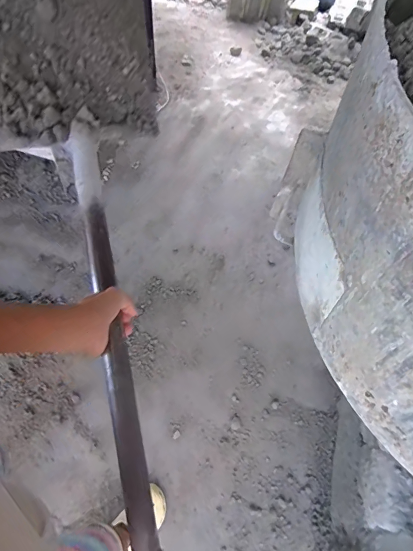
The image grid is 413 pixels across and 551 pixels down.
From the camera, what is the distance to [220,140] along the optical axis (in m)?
2.17

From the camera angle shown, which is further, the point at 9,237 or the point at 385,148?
the point at 9,237

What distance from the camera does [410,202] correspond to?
0.50 meters

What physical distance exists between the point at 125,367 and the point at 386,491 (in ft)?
2.33

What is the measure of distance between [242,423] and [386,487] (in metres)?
0.52

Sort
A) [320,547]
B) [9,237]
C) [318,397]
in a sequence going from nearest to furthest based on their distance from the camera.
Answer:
[320,547] → [318,397] → [9,237]

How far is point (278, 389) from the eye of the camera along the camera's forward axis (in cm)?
131.0

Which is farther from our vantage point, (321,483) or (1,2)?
(321,483)

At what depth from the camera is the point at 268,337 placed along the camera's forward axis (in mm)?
1385

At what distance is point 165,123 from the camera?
2.35 meters

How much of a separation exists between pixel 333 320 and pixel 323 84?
226.7 cm

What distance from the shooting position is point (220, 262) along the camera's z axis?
164.8 centimetres

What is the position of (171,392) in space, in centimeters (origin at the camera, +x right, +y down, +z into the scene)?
(-12.2, 41.9, 128.8)

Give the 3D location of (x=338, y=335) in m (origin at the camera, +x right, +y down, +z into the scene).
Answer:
(0.267, 0.124, 0.759)

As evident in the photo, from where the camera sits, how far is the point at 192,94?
2.52 m

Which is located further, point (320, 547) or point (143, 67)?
point (320, 547)

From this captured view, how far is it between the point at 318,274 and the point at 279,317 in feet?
2.16

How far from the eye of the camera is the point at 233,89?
8.423 feet

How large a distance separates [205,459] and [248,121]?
188.8 cm

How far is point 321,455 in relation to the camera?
3.943ft

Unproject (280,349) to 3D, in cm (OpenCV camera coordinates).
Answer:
(27.0, 27.7, 135.9)

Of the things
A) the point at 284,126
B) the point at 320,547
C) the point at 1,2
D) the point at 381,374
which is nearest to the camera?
the point at 1,2

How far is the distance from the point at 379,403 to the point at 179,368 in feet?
2.56
